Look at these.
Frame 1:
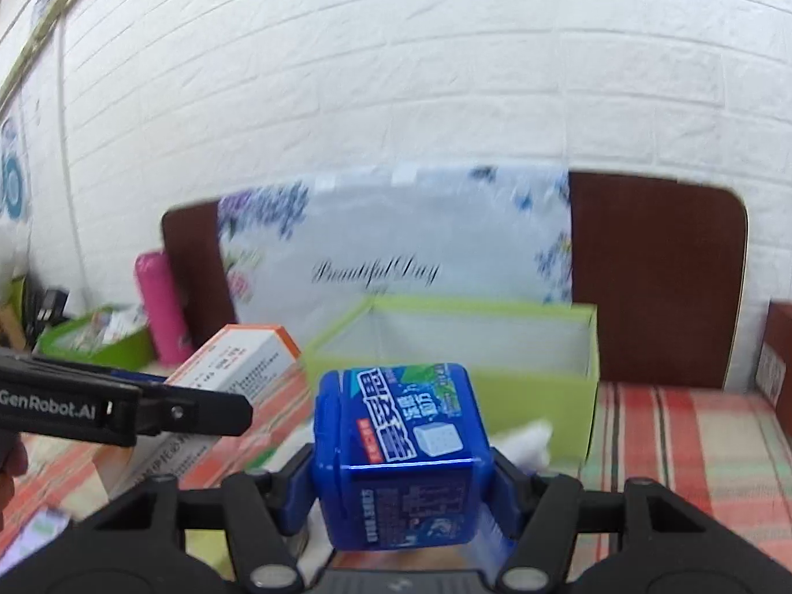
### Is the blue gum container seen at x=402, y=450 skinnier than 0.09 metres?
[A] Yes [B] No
A

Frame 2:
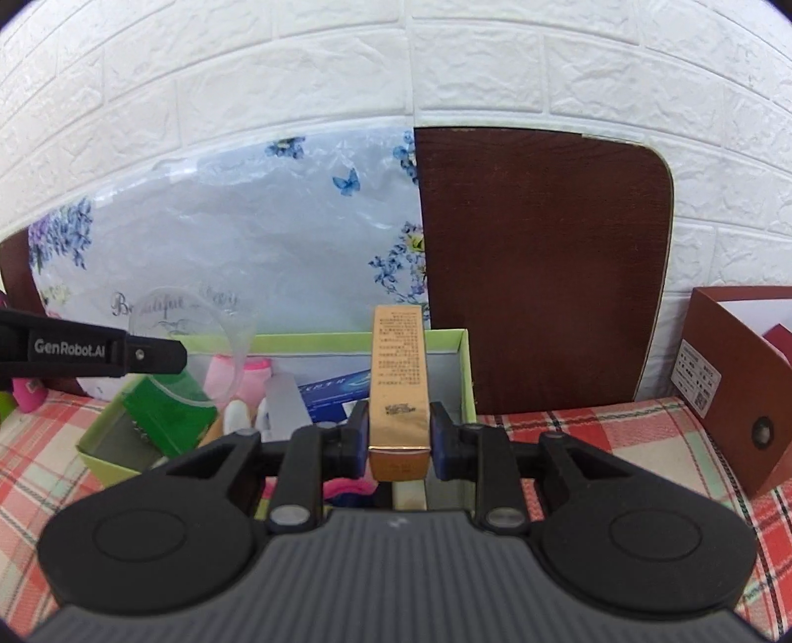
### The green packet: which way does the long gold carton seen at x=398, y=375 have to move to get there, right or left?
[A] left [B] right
A

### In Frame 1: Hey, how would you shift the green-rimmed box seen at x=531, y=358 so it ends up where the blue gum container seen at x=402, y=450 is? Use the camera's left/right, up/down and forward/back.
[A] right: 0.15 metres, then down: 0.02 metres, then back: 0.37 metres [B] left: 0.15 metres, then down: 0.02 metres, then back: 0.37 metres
B

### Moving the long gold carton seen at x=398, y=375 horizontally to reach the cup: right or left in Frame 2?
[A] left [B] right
A

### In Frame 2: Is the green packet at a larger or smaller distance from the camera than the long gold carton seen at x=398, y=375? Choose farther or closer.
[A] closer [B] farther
B

